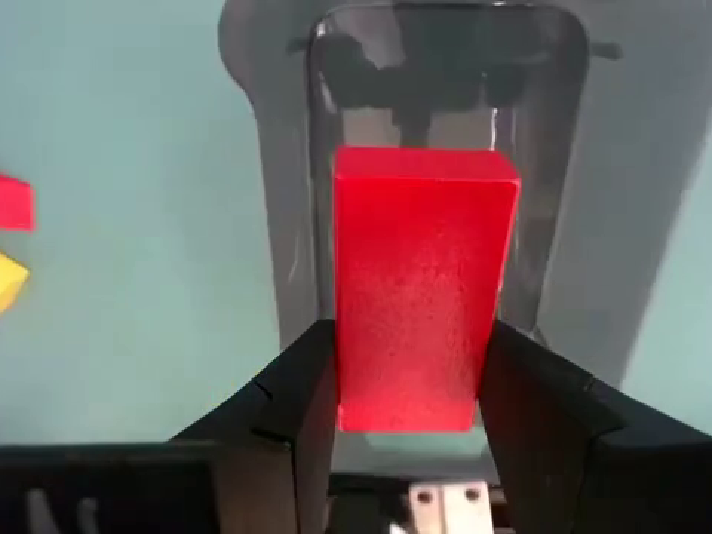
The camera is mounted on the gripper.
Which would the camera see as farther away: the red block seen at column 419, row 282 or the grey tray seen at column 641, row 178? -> The grey tray.
